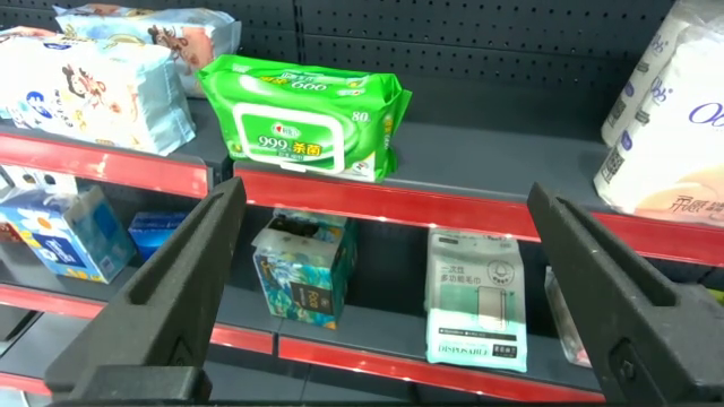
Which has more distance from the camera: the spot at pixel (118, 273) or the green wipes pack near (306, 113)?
the spot at pixel (118, 273)
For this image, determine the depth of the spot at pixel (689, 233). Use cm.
36.3 centimetres
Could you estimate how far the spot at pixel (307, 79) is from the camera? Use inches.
14.5 inches
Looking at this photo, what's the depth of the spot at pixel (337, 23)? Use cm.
59.3 centimetres
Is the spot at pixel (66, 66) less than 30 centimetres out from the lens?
nope
